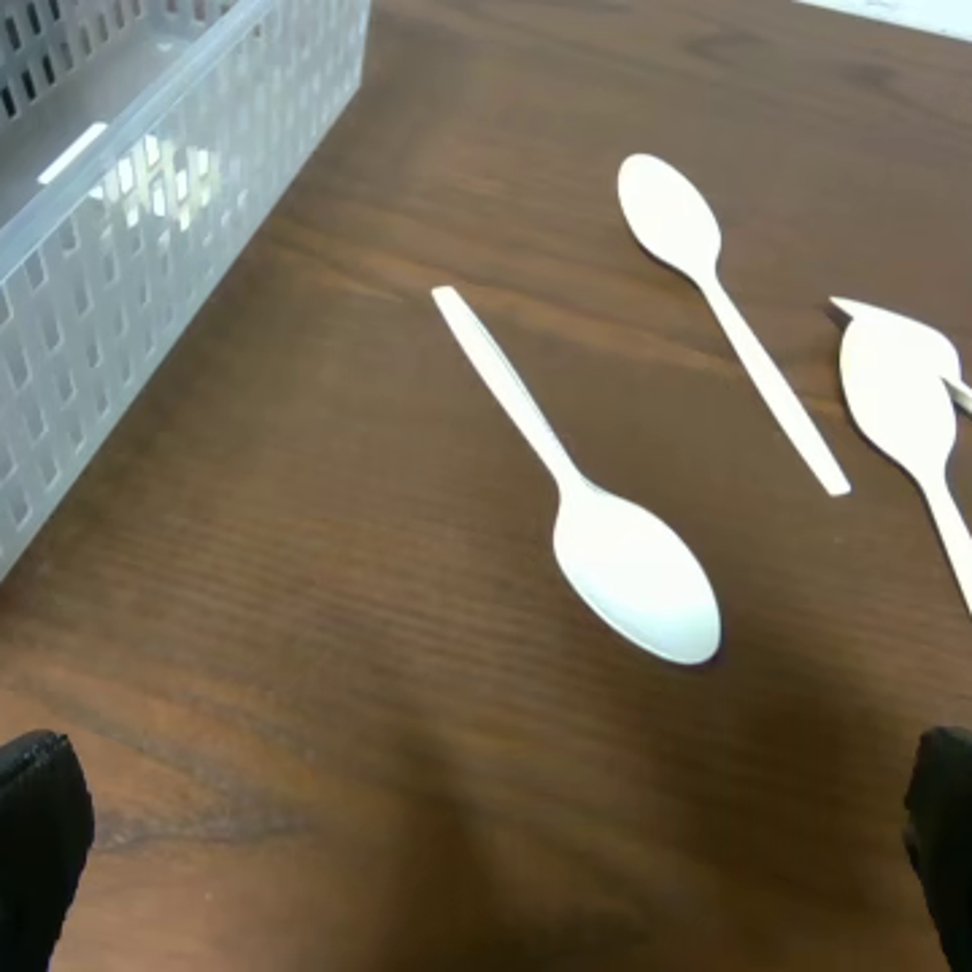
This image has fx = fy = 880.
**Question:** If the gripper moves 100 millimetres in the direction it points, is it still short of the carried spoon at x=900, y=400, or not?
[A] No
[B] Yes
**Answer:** [B] Yes

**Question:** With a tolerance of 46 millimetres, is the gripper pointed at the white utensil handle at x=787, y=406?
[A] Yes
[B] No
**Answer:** [B] No

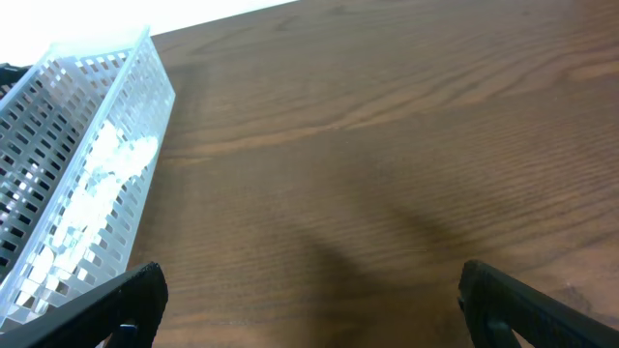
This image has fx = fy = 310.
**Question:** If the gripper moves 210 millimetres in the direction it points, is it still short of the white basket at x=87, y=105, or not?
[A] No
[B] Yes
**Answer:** [B] Yes

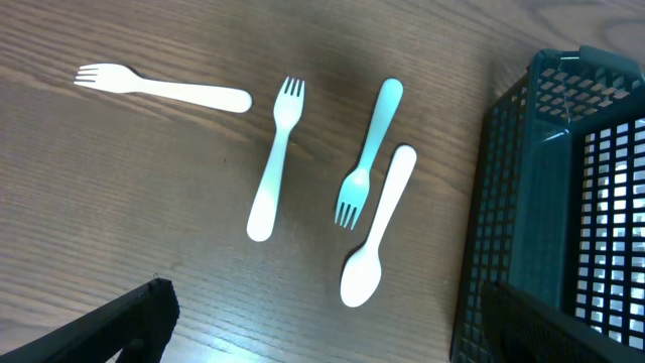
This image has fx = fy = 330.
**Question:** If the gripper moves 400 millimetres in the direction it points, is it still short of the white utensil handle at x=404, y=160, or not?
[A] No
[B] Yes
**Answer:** [A] No

